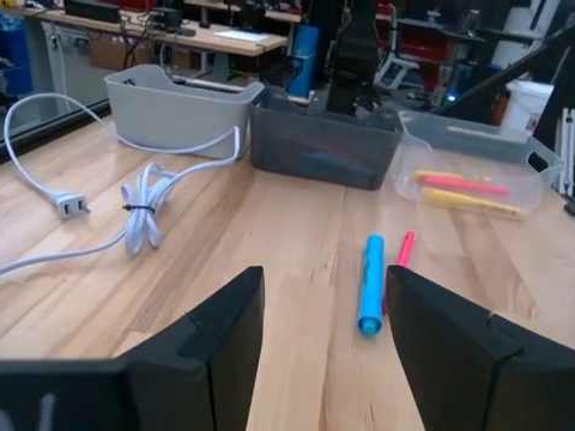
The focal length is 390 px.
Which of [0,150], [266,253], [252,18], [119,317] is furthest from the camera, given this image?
[252,18]

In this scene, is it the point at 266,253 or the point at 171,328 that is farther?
the point at 266,253

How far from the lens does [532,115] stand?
0.675m

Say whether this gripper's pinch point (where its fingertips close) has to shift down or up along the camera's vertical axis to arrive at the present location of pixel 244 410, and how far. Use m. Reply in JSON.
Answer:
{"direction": "down", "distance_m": 0.022}

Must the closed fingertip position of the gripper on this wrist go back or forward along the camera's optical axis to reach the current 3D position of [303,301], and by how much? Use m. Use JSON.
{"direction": "forward", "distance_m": 0.206}

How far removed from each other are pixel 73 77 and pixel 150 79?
3.611 metres

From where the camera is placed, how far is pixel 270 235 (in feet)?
1.283

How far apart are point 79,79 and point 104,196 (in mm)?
3806

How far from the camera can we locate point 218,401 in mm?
63

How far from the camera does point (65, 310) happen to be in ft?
0.897

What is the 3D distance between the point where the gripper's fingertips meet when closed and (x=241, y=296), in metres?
0.033

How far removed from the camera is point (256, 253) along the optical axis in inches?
14.26

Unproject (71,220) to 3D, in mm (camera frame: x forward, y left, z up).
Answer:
(366, 204, -5)

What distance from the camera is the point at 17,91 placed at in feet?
9.785

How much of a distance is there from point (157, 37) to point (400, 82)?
2531 mm

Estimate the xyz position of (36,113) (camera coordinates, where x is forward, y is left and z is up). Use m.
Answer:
(2.797, 1.804, 0.737)

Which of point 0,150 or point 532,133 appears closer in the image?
point 0,150

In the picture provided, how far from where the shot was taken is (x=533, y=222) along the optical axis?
0.498 meters

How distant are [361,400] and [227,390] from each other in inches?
7.99

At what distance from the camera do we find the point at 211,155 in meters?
0.526

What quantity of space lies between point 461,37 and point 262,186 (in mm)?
3848

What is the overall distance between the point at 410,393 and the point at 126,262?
241 millimetres

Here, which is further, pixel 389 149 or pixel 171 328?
pixel 389 149

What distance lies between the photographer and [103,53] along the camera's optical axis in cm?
374.2

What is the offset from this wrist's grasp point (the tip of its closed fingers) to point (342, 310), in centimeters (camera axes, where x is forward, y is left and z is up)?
(20.2, -3.2, -5.7)

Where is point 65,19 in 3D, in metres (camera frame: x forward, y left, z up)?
(1.960, 1.119, 0.988)

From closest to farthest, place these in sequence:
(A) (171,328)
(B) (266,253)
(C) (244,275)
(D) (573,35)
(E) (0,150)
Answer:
1. (A) (171,328)
2. (C) (244,275)
3. (B) (266,253)
4. (E) (0,150)
5. (D) (573,35)
